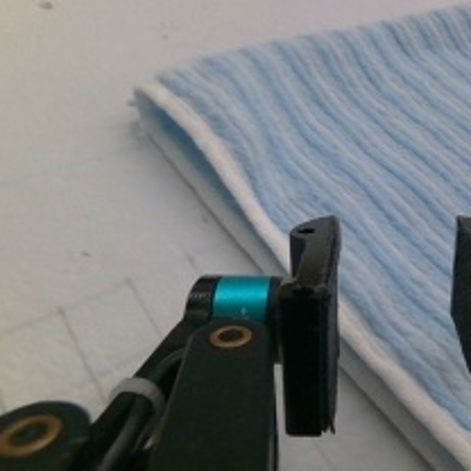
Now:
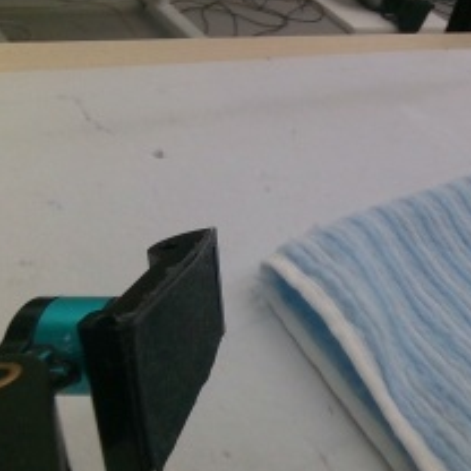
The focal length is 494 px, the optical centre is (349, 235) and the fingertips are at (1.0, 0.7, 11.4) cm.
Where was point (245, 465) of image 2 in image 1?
[105, 263]
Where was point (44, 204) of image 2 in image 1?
out of view
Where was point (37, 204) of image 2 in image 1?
out of view
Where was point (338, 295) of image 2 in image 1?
[206, 111]
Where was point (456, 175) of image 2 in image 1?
[369, 20]
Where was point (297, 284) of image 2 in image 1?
[164, 103]
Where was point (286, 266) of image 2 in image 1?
[157, 89]
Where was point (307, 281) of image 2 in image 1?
[176, 100]
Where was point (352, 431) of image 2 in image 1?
[222, 237]
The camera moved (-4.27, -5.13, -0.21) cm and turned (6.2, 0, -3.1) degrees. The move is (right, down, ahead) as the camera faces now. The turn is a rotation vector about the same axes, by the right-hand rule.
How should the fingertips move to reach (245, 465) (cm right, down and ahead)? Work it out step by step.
Same point in image 1: (105, 263)
Lens distortion: small
Corrected for the turn = (105, 263) rotated by (-6.2, 0, 3.1) degrees = (100, 304)
Parallax in y = 304 - 465 = -161 px
Pixels from centre = 304 - 235 = 69 px
Depth = (focal length * move down - pixels from centre * move ahead) / parallax = (494 * (-5.13) - 69 * (-0.21)) / (-161) = (-2534.22 - (-14.49)) / (-161) = -2519.73 / (-161) = 15.7 cm
Right of the camera = (x - centre x) * depth / focal length = (245 - 349) * 15.7 / 494 = -3.3 cm
Down from the camera = (y - centre y) * depth / focal length = (465 - 235) * 15.7 / 494 = 7.3 cm
From the fingertips = (right, down, depth) - fingertips = (-3.3, 7.3, 15.7) - (1.0, 0.7, 11.4) = (-4.3, 6.6, 4.3) cm
If I closed now, would that point be between the fingertips? no
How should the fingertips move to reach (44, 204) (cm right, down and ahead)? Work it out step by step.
Same point in image 1: out of view, so can't triangulate
Depth: about 20.9 cm
Right of the camera = (x - centre x) * depth / focal length = (44 - 349) * 20.9 / 494 = -12.9 cm
Down from the camera = (y - centre y) * depth / focal length = (204 - 235) * 20.9 / 494 = -1.3 cm
From the fingertips = (right, down, depth) - fingertips = (-12.9, -1.3, 20.9) - (1.0, 0.7, 11.4) = (-13.9, -2.0, 9.5) cm
If I closed now, would that point be between the fingertips? no
